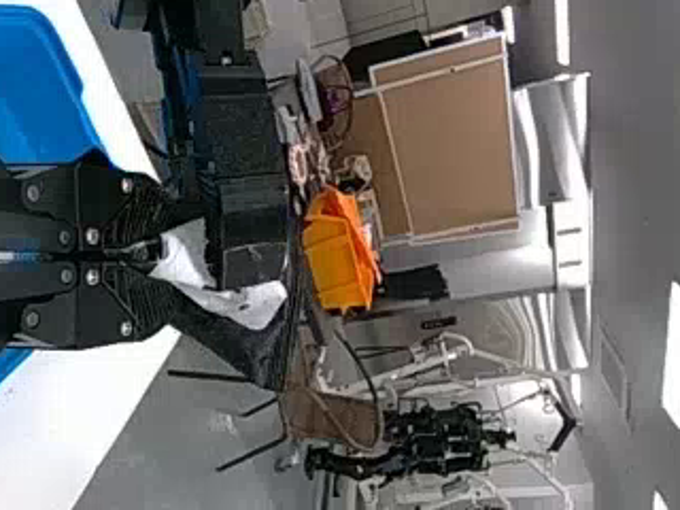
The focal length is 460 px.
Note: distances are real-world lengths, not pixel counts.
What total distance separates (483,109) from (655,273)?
1.834m

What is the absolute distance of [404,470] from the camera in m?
3.030

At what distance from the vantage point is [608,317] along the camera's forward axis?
4578 mm

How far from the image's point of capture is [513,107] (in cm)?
364.9

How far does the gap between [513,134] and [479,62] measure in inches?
31.15

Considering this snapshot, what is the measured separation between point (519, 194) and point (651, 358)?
1.739 m

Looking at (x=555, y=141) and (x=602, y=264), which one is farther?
(x=602, y=264)

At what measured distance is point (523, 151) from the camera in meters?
3.815

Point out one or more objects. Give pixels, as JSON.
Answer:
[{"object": "packet", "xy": [260, 307]}]

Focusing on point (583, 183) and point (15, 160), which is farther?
point (583, 183)

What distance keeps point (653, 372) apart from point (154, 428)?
12.998 feet

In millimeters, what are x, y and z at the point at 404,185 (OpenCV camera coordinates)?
(502, -542, 3633)

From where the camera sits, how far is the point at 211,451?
2083mm

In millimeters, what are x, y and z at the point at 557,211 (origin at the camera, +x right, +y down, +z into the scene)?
(1891, -380, 4054)

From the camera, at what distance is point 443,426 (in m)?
2.877

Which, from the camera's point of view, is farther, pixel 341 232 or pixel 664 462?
pixel 664 462

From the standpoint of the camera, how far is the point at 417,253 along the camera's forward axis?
5.357 metres

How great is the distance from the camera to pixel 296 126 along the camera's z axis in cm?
145.1
